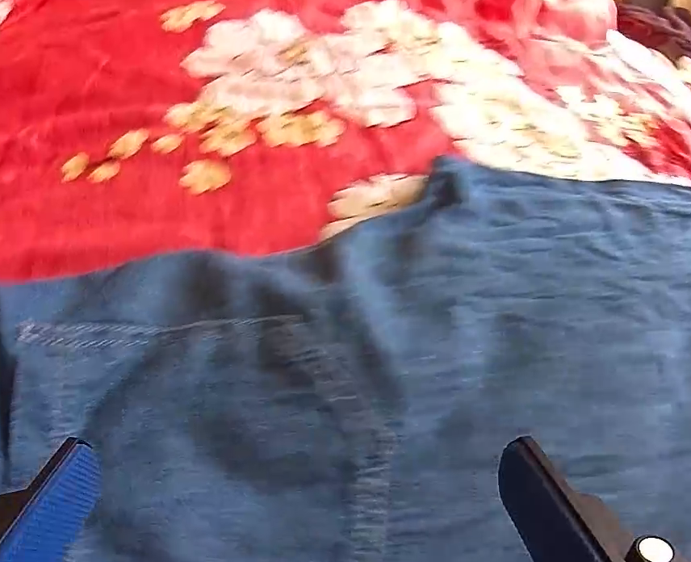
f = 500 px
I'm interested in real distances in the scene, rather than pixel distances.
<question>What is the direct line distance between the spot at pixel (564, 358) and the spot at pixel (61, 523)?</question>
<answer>About 185 mm.</answer>
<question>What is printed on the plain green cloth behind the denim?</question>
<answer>The cloth behind the denim is red rather than plain green, and it has pale and yellowish flowers on it.</answer>
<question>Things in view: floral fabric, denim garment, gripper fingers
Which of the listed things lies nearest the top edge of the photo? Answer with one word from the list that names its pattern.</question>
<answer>Floral</answer>
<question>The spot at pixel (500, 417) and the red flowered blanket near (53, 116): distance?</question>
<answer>Close to 291 mm.</answer>
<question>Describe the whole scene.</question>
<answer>A piece of blue denim clothing with visible stitched seams is spread out over a bright red cloth with cream and golden flowers. The tips of two dark gripper fingers, one with a blue ridged face, reach in from the bottom left and bottom right.</answer>
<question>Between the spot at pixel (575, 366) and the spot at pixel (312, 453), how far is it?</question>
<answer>Around 115 mm, point to point.</answer>
